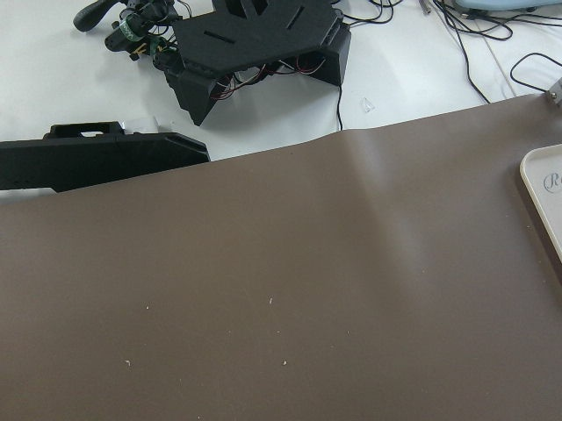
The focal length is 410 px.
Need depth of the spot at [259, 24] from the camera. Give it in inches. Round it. About 24 inches.
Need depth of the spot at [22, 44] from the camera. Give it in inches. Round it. About 30 inches.
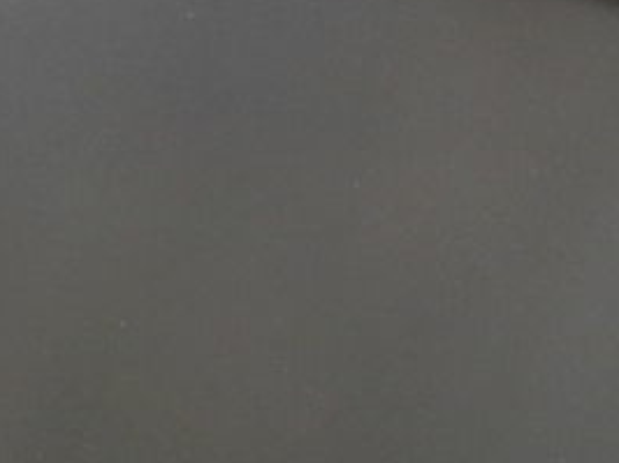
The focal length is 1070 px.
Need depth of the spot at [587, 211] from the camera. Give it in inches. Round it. About 14 inches.
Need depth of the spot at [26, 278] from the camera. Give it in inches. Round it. About 14 inches.
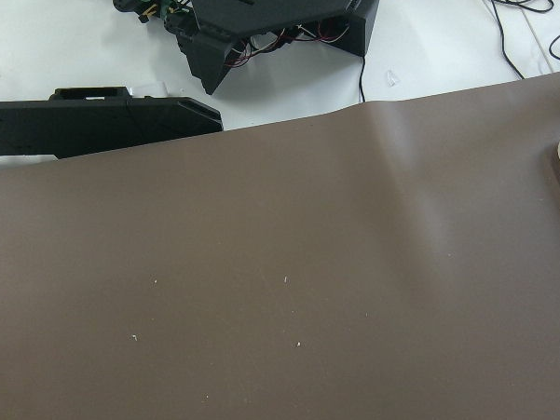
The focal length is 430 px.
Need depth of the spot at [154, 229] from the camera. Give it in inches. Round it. About 20 inches.
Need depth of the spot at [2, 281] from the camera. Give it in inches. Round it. About 19 inches.
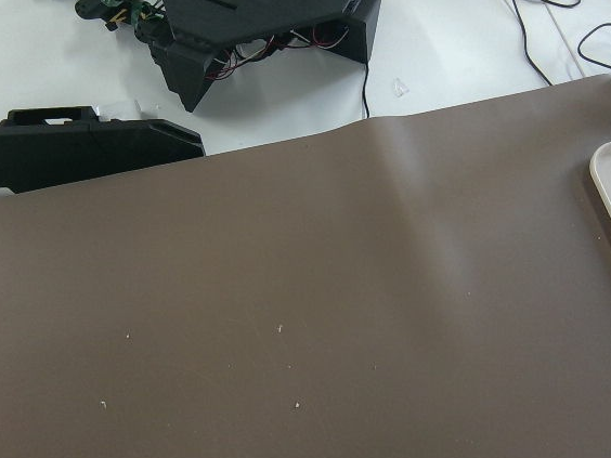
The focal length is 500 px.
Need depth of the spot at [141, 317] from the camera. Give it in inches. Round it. About 19 inches.
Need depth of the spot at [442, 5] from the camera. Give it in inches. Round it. About 31 inches.
